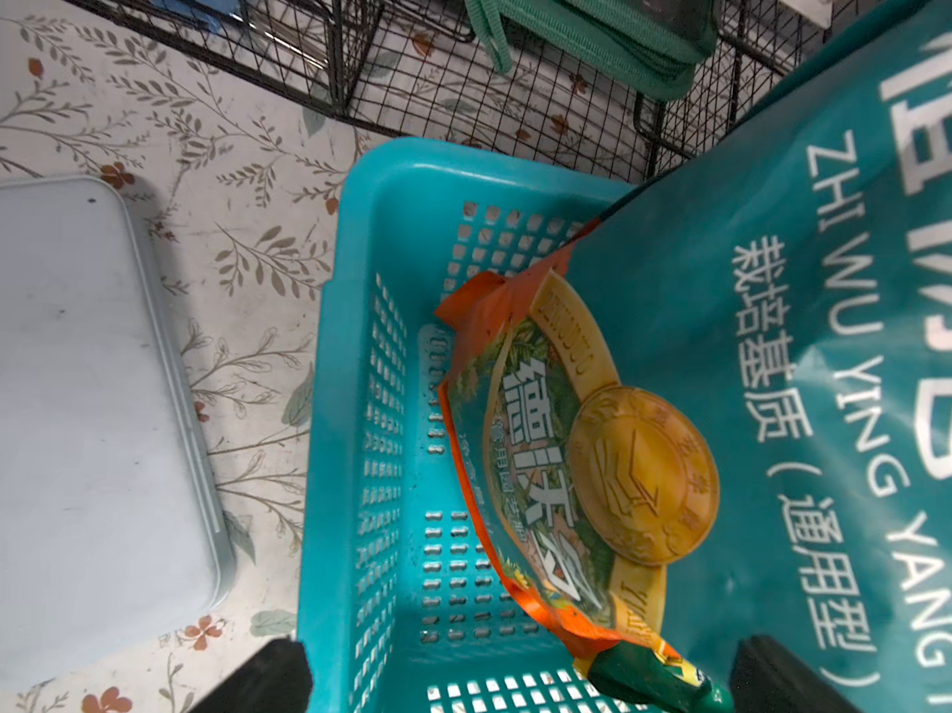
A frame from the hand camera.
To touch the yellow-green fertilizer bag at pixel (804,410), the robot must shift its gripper 3 in right, 2 in up and 1 in forward.
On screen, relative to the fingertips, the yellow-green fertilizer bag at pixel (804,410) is higher.
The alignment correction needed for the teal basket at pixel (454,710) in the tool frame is 1 in left and 6 in down.
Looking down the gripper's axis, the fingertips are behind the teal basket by 3 in.
